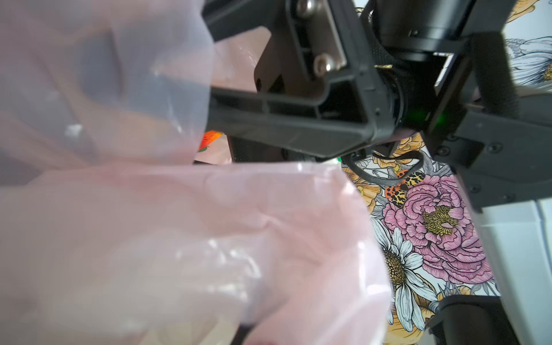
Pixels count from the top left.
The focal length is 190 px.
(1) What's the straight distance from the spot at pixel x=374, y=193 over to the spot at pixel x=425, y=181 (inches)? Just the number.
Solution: 7.3
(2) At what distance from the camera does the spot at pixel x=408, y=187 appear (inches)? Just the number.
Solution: 30.4
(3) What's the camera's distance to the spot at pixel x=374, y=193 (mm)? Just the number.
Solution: 833
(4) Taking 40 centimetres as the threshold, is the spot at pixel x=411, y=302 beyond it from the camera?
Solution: yes
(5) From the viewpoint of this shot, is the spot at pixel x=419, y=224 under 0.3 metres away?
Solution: no
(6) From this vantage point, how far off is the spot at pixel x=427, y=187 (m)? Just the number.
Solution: 0.735
